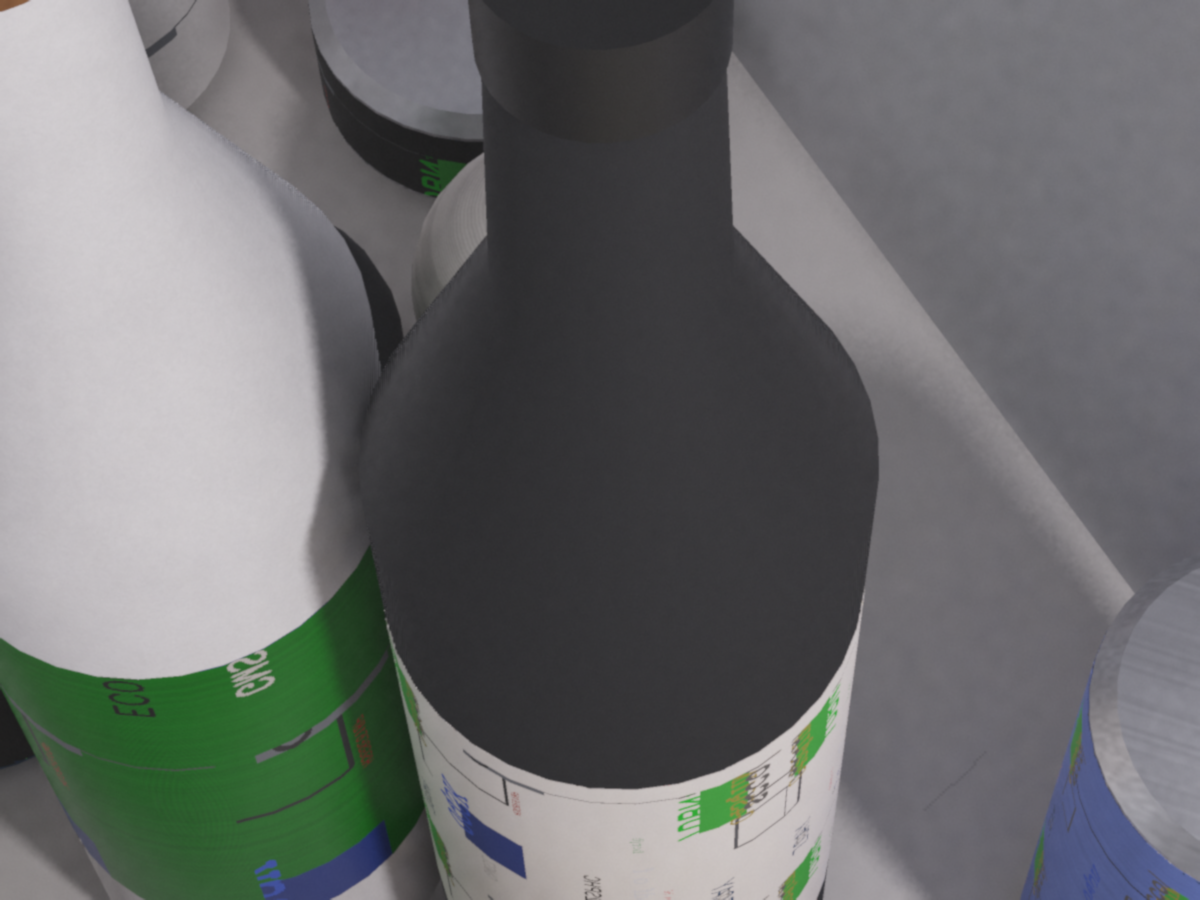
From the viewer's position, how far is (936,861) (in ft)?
1.86

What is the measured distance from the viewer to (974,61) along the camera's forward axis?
0.55m

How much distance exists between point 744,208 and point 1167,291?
0.504ft

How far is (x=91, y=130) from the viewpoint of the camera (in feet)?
1.14

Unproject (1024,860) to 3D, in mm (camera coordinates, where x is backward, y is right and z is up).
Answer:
(-567, 87, -84)

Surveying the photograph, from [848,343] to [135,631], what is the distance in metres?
0.26

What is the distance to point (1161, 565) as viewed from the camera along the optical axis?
1.888 feet

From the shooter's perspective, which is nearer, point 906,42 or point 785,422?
point 785,422

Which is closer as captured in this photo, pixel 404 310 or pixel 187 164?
pixel 187 164

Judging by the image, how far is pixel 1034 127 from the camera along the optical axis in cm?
53.4

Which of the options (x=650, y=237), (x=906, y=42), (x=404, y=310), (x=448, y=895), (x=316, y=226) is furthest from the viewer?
(x=404, y=310)

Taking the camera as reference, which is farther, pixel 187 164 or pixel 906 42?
pixel 906 42

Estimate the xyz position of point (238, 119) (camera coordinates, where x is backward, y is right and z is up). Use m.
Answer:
(-0.663, -0.087, 0.079)

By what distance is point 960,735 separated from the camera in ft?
1.90

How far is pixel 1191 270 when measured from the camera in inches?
19.73

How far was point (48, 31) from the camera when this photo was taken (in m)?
0.33

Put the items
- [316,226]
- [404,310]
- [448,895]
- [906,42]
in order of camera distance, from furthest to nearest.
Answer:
[404,310] > [906,42] > [448,895] > [316,226]

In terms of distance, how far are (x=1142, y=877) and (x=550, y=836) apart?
0.10 m

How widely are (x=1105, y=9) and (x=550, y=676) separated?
177mm

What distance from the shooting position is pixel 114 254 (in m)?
0.36

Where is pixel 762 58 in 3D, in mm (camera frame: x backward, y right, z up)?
(-653, 38, 93)

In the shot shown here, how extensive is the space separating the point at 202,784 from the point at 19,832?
0.13 meters

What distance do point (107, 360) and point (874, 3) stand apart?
25.2cm
